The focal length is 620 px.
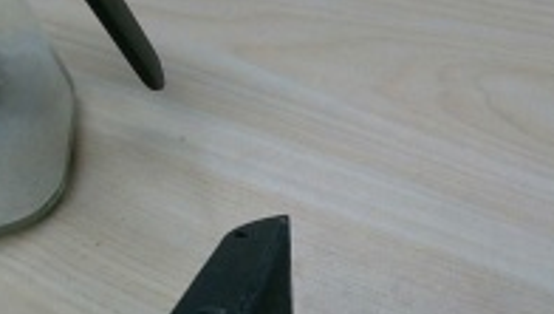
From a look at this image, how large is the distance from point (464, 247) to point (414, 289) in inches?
0.73

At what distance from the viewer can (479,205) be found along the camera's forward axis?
16.3cm

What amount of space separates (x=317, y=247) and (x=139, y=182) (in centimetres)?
6.2

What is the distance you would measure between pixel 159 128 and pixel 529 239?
0.122 meters

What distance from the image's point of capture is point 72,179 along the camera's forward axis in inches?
7.90

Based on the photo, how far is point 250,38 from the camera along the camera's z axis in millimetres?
236

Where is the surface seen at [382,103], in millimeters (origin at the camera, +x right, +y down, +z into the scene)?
(35, -17, 199)

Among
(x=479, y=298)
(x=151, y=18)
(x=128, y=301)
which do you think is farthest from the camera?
(x=151, y=18)

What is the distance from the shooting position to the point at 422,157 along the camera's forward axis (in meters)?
0.179

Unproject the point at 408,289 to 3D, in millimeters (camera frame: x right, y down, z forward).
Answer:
(33, 33, 149)

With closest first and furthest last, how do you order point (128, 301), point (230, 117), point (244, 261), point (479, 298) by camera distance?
point (244, 261), point (479, 298), point (128, 301), point (230, 117)

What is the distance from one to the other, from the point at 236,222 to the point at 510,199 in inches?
3.02

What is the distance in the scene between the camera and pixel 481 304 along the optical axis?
0.466 ft

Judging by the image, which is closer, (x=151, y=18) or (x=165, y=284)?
(x=165, y=284)

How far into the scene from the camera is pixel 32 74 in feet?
0.613

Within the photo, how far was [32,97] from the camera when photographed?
0.183m

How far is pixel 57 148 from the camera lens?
0.192 m

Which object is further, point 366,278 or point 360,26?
point 360,26

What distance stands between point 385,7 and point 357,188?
9.0 centimetres

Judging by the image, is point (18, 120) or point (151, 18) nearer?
point (18, 120)

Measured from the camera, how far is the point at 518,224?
15.6 centimetres

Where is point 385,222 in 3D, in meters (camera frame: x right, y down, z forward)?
(0.030, 0.018, 0.165)

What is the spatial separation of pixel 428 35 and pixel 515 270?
102mm
